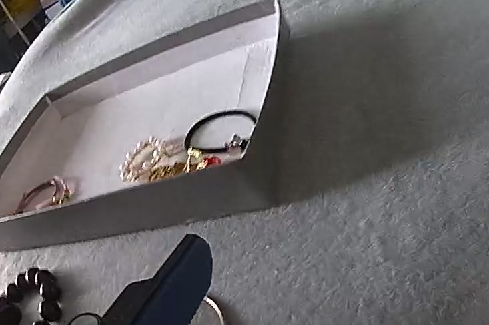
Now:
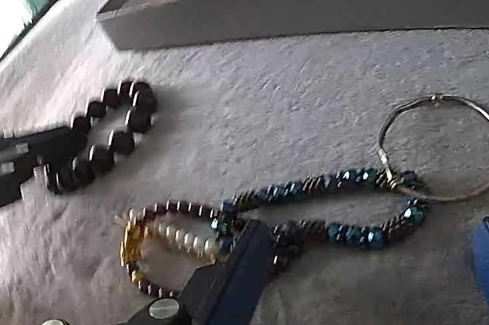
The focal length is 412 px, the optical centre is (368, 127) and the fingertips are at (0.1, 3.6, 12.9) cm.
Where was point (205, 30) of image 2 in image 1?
[40, 237]
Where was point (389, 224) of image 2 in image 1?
out of view
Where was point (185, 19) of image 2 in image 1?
[24, 229]
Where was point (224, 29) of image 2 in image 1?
[51, 236]
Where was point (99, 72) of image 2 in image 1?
out of view
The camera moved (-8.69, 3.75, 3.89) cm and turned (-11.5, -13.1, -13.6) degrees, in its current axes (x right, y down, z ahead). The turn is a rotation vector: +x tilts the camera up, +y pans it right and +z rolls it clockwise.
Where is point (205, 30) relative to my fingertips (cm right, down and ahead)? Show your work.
In image 1: (40, 237)
Lens distortion: too large to triangulate
Depth by eye: about 22.6 cm
Right of the camera: about -9.6 cm
Down from the camera: about -5.8 cm
From the fingertips = (right, down, depth) - fingertips = (-9.6, -5.8, 22.6) - (0.1, 3.6, 12.9) = (-9.7, -9.4, 9.7) cm
Would the fingertips close on that exact spot? no
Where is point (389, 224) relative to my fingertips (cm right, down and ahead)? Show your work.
In image 1: out of view, so can't triangulate
Depth by eye: about 12.9 cm
Right of the camera = (x - centre x) * depth / focal length = (389 - 368) * 12.9 / 412 = 0.7 cm
Down from the camera = (y - centre y) * depth / focal length = (224 - 127) * 12.9 / 412 = 3.0 cm
From the fingertips = (right, down, depth) - fingertips = (0.7, 3.0, 12.9) - (0.1, 3.6, 12.9) = (0.6, -0.6, 0.0) cm
Would the fingertips close on that exact spot? yes
